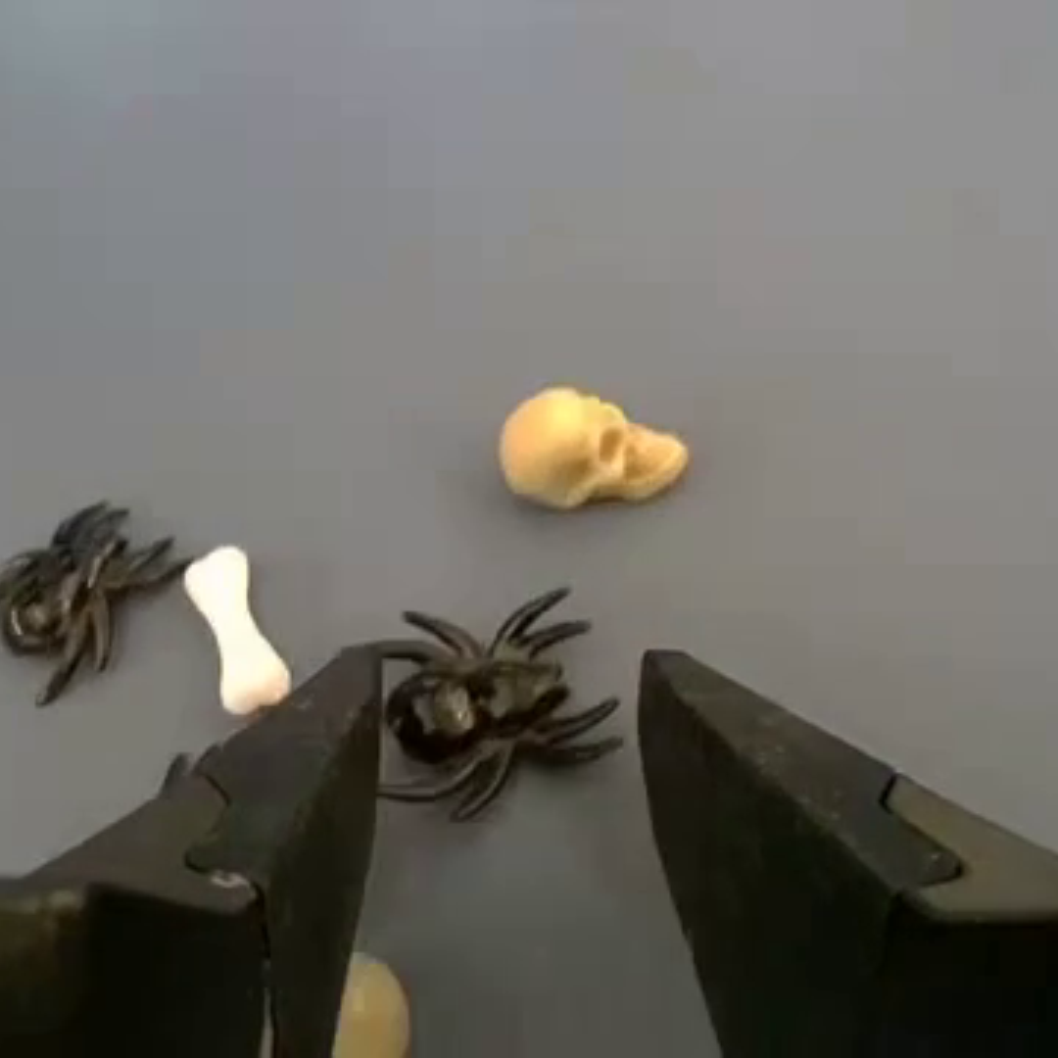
Q: The white bone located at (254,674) is where the black spider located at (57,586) has to end up. Which way does it move, left or right?
A: Right
Q: Is the small cream skull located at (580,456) too wide for the robot's fingers, which open to 3 cm? (Y/N)
A: N
Q: If the robot picked up the small cream skull, would it need to carry it left or right to reach the black spider?
A: Left
Q: which way does the white bone move in the image to get to the small cream skull, up or down?
A: Up
